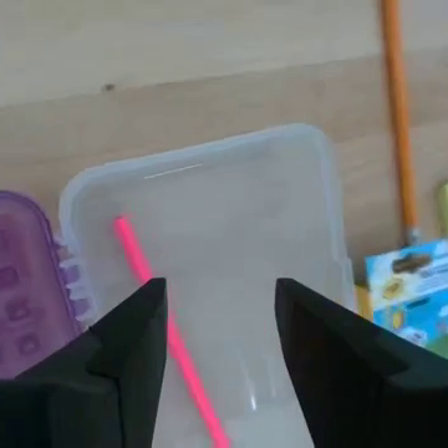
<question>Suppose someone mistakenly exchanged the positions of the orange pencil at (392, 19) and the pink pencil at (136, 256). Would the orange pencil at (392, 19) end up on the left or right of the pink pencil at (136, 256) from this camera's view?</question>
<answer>Left</answer>
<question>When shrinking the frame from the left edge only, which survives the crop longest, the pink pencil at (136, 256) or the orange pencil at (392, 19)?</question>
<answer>The orange pencil</answer>
